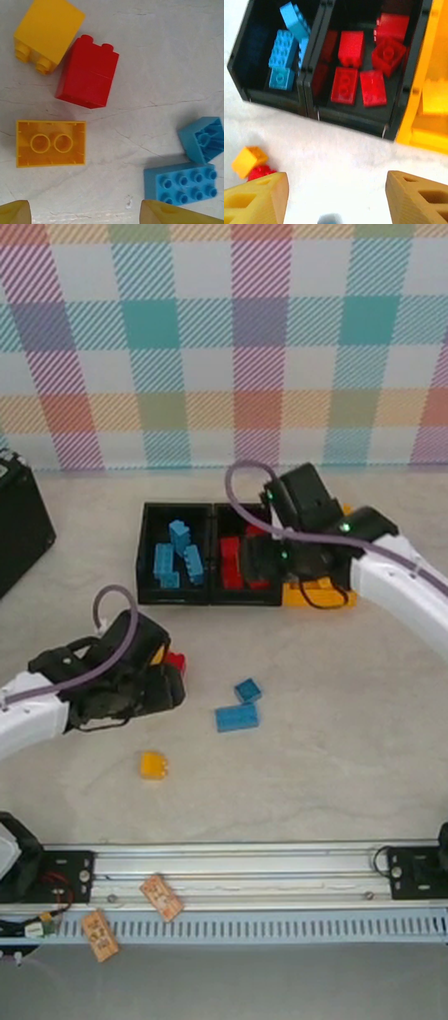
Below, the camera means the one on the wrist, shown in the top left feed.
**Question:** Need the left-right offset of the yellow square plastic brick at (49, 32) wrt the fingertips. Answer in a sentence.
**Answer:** Measured left/right from the fingertips, the yellow square plastic brick at (49, 32) sits 2.2 centimeters to the left.

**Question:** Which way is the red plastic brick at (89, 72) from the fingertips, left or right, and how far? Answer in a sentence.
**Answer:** The horizontal offset in the image from the tool tip to the red plastic brick at (89, 72) is 0.3 centimeters to the right.

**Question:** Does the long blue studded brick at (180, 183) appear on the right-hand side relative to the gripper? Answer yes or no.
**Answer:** Yes.

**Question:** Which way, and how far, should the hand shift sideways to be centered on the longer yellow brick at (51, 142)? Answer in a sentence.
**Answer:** The side-to-side move that centers the gripper on the longer yellow brick at (51, 142) is 2.3 centimeters to the left.

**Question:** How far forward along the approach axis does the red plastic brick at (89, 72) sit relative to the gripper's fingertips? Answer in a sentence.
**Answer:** Only counting the approach direction, the red plastic brick at (89, 72) is forward of the fingertip plane by 7.6 centimeters.

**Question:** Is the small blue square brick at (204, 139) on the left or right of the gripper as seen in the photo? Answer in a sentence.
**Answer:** The lateral correction needed for the small blue square brick at (204, 139) is to the right.

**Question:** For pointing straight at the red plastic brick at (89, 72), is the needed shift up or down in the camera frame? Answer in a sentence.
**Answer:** To point straight at the red plastic brick at (89, 72), the robot's hand shifts in its camera picture up.

